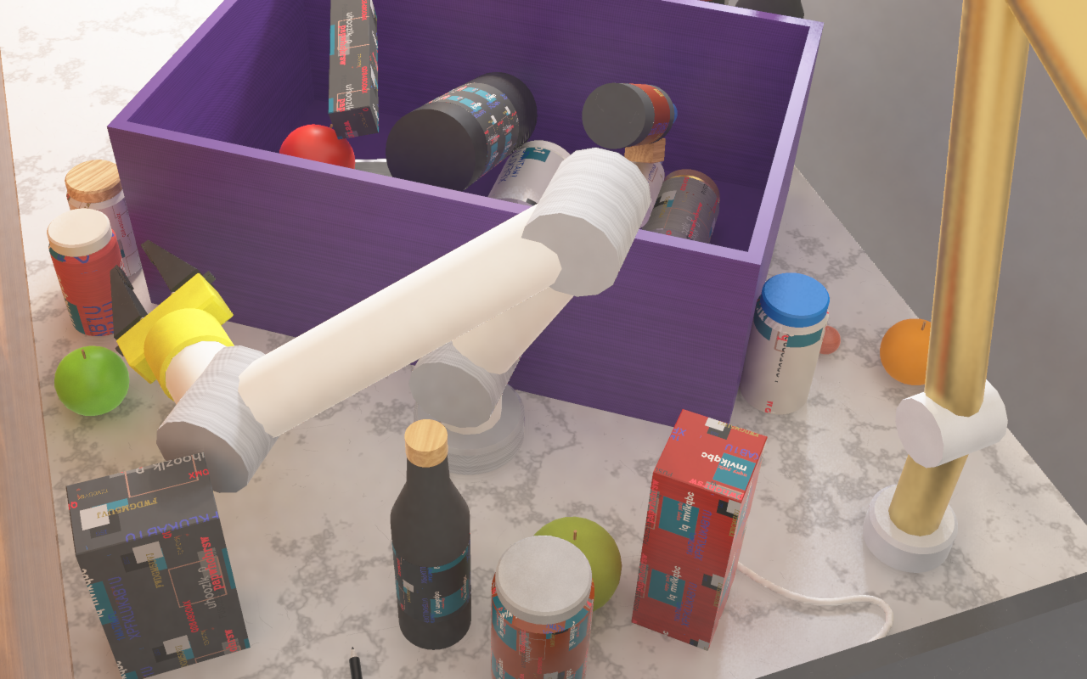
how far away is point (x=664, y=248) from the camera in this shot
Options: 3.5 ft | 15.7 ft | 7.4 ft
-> 3.5 ft
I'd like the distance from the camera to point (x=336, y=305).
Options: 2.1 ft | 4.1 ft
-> 4.1 ft
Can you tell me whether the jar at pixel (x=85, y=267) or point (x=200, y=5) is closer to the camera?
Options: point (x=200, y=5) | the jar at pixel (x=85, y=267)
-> the jar at pixel (x=85, y=267)
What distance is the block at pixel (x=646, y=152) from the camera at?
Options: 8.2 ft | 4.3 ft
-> 4.3 ft
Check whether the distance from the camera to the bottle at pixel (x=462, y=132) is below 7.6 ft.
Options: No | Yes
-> Yes
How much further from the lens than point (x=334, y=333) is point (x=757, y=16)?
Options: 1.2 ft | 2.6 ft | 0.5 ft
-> 1.2 ft
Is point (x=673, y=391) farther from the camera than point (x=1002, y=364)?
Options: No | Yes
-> No
